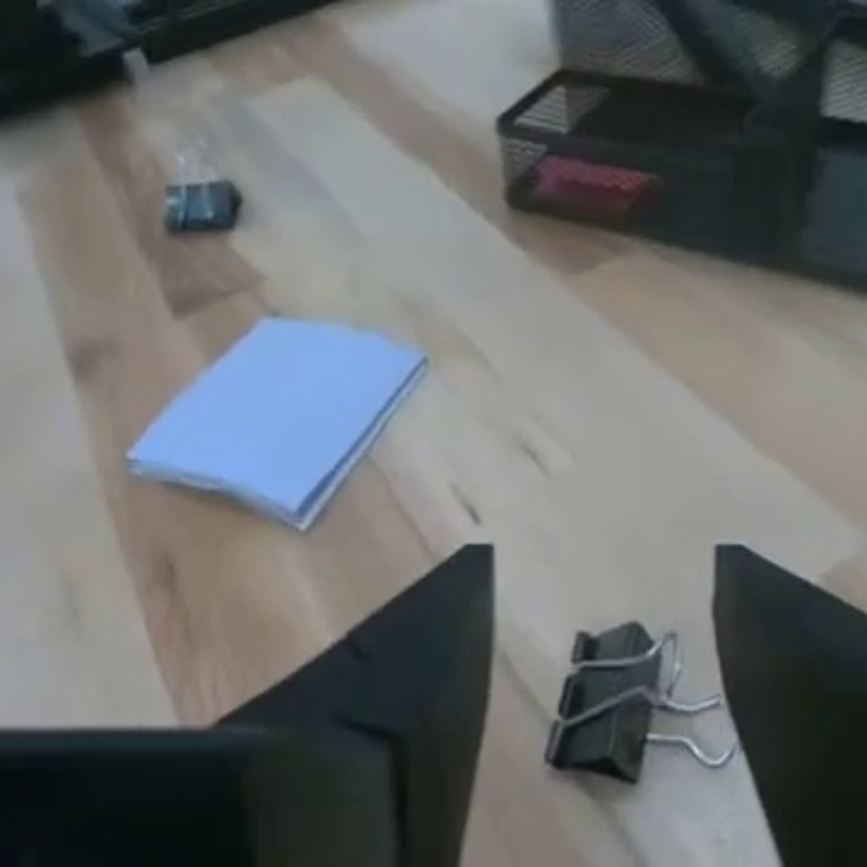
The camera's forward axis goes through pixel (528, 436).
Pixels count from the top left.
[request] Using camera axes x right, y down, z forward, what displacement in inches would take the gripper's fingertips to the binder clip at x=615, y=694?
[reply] (0.3, 1.6, 2.6)
